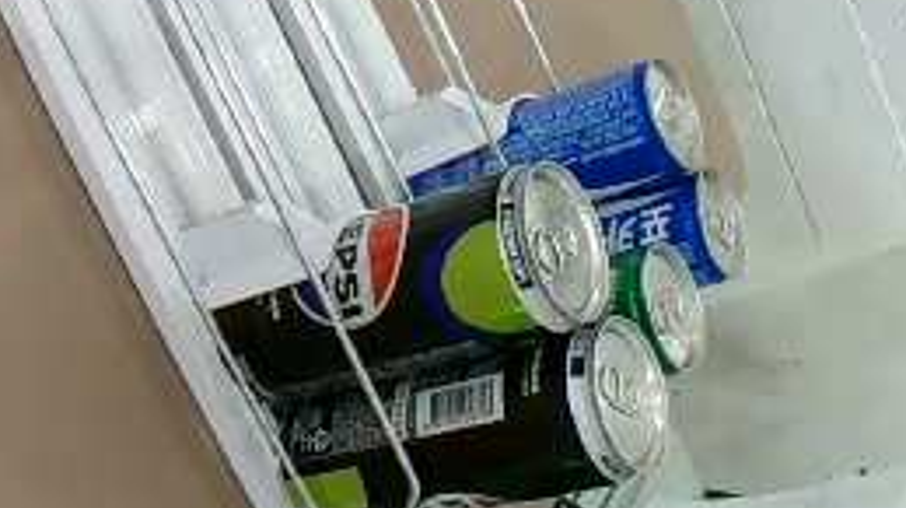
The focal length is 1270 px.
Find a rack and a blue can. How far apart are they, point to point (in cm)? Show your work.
Rack: pixel (208, 50), depth ~ 49.3 cm
Blue can: pixel (627, 127), depth ~ 52.2 cm
Offset across the image ~ 17.2 cm
Depth offset = 52.2 - 49.3 = 2.9 cm
Total distance = sqrt(offset across the image**2 + depth offset**2) = sqrt(17.2**2 + 2.9**2) = 17.4 cm
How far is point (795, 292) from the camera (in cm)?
203.4
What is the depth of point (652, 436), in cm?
41.7
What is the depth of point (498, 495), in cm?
41.9
